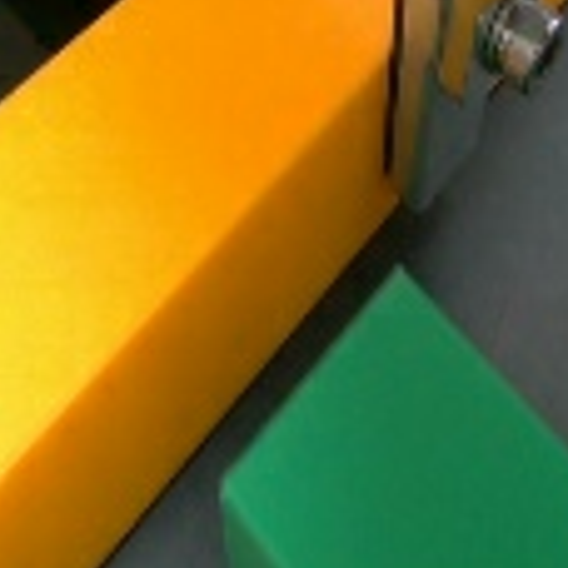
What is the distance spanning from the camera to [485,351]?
5.57 inches

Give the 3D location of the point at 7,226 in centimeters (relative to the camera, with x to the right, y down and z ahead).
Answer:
(-3.7, -0.6, 10.5)

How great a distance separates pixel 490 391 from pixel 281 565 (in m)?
0.028

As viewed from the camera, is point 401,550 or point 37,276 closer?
point 401,550

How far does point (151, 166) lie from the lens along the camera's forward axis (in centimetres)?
10.9

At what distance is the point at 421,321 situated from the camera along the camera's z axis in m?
0.092

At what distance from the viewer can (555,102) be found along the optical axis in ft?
0.541

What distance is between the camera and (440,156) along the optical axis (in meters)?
0.126

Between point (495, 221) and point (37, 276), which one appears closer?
point (37, 276)

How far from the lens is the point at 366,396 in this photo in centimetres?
8.8

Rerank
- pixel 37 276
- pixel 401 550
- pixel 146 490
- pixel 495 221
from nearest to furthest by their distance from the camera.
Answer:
pixel 401 550 < pixel 37 276 < pixel 146 490 < pixel 495 221

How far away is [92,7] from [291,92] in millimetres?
70

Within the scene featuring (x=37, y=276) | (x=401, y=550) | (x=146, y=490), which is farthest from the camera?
(x=146, y=490)

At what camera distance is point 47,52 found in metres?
0.169

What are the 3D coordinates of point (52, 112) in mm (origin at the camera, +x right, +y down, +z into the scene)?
(-34, -19, 113)

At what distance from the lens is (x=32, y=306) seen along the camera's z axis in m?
0.100

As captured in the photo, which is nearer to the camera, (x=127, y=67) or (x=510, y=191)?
(x=127, y=67)

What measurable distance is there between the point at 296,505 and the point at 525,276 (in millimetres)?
81

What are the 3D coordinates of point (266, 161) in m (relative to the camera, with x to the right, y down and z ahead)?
(-0.002, -0.013, 0.109)

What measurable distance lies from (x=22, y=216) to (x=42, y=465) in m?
0.026

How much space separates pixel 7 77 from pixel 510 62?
11.0 cm

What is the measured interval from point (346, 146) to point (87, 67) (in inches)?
1.58

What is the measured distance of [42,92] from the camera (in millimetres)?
114
